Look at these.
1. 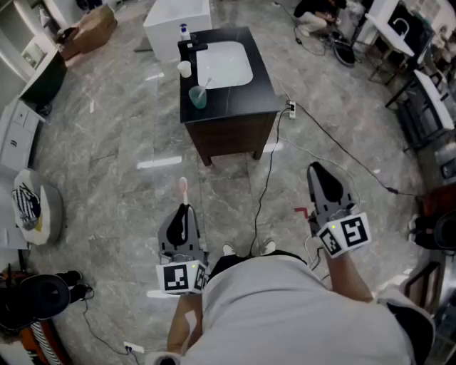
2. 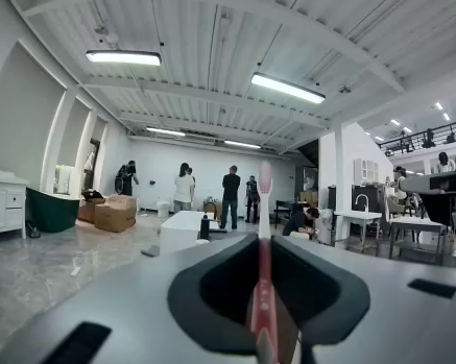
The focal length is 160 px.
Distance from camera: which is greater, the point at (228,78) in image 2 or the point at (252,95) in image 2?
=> The point at (252,95) in image 2
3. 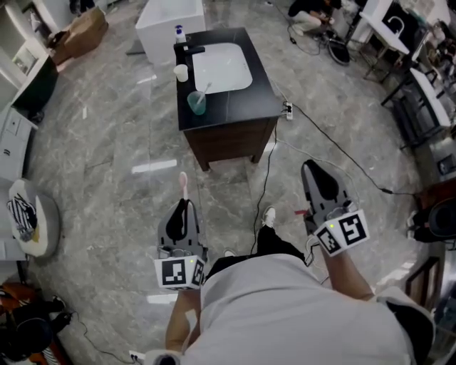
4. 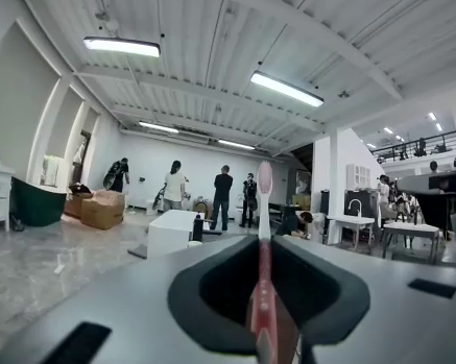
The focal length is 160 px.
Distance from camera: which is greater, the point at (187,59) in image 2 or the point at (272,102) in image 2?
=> The point at (272,102) in image 2
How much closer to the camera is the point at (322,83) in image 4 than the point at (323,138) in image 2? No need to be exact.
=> 5 feet
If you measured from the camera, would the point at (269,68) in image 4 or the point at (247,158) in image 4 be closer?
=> The point at (269,68) in image 4
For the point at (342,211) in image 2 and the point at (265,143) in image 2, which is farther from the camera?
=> The point at (265,143) in image 2
